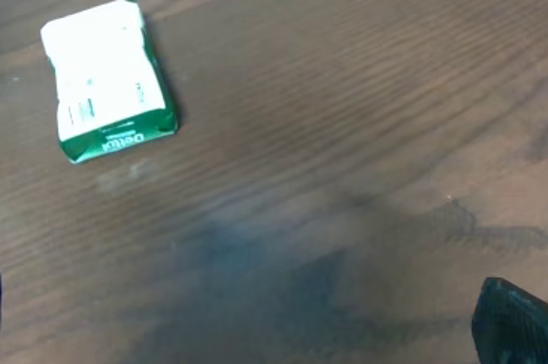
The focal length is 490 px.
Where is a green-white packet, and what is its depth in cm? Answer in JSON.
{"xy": [114, 111], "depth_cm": 23.4}
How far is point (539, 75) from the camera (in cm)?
24.7
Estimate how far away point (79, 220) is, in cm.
23.2
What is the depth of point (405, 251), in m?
0.205
